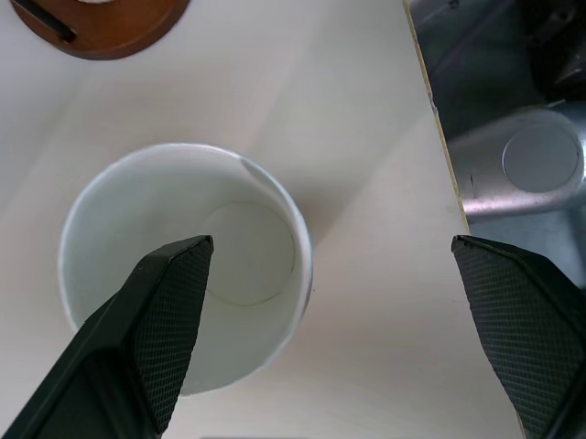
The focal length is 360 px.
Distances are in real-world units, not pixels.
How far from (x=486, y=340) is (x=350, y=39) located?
162 mm

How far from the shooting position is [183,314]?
0.079 m

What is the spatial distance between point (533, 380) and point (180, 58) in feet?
0.672

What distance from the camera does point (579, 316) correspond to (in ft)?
0.198

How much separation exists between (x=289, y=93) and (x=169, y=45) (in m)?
0.072

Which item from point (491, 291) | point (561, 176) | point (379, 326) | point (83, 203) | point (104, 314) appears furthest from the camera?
point (561, 176)

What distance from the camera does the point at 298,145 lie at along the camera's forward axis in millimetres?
191

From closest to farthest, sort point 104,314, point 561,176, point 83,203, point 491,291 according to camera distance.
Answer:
point 104,314, point 491,291, point 83,203, point 561,176

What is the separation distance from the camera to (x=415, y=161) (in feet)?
0.610

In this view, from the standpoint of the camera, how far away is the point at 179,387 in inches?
3.01

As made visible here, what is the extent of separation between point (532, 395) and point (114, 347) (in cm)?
7.7

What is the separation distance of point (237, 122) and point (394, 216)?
0.317ft

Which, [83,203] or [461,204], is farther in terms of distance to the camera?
[461,204]

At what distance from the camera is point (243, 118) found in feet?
0.634

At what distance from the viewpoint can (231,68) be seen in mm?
194

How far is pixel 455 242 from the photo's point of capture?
0.329 feet

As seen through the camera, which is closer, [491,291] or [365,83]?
[491,291]

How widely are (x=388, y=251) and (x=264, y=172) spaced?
0.104 meters

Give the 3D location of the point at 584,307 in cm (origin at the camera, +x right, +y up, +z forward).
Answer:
(5.1, -1.5, 6.2)

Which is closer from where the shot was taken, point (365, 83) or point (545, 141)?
point (365, 83)

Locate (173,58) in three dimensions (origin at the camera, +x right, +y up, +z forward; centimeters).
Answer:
(-6.5, 8.9, 19.5)

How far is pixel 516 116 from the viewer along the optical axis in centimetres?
31.0

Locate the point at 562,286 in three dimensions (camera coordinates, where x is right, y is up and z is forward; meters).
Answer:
(0.050, -0.012, 0.066)
